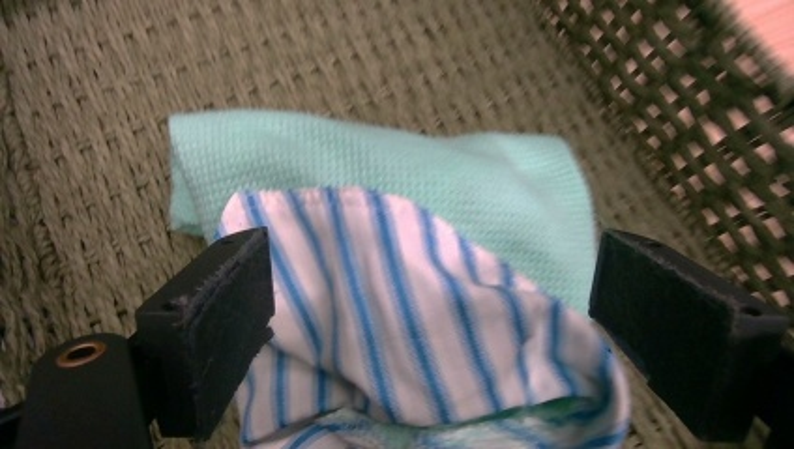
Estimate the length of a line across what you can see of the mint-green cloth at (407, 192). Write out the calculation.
True size ≈ 16.9 cm
Edges: (172, 147), (593, 229)
Apparent size = √((593 - 172)² + (229 - 147)²) = 429 px
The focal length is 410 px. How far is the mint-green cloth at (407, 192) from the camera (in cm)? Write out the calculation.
Distance from the camera = focal length × true size / apparent size = 410 × 16.9 / 429 = 16.2 cm
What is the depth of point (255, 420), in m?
0.118
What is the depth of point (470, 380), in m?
0.127
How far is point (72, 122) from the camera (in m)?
0.178
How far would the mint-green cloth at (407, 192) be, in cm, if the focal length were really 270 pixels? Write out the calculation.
Distance from the camera = focal length × true size / apparent size = 270 × 16.9 / 429 = 10.6 cm
